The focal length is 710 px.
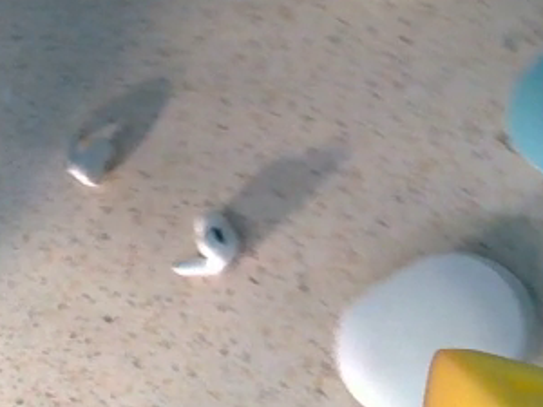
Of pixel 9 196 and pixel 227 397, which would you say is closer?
pixel 227 397

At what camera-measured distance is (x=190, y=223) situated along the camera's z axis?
29.6 cm

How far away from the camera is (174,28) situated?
0.308 meters

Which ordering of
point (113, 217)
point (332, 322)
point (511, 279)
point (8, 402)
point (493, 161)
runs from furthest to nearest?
1. point (8, 402)
2. point (113, 217)
3. point (332, 322)
4. point (493, 161)
5. point (511, 279)

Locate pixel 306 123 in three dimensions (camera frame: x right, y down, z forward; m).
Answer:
(0.013, -0.031, 0.272)

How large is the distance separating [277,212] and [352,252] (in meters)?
0.034

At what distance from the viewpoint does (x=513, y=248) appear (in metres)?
0.233

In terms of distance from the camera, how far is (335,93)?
0.874 ft

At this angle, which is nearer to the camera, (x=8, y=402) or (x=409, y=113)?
(x=409, y=113)

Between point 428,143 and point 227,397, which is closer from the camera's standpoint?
point 428,143

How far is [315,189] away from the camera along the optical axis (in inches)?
10.56

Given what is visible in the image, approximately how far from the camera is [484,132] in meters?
0.239

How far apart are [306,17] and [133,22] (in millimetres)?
92

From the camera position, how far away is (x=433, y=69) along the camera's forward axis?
0.248 metres

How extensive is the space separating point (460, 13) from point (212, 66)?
103mm

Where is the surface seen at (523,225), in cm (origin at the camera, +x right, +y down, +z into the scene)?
(7.7, 0.6, 23.1)

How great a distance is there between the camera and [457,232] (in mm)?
241

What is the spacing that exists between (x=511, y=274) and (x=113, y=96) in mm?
190

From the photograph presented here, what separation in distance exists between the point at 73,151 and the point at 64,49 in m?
0.060

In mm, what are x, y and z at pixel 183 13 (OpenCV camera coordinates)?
(-39, -84, 306)

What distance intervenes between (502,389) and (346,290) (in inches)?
6.98

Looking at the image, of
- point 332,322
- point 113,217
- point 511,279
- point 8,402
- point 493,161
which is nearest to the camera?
point 511,279

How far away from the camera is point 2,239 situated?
1.171 ft
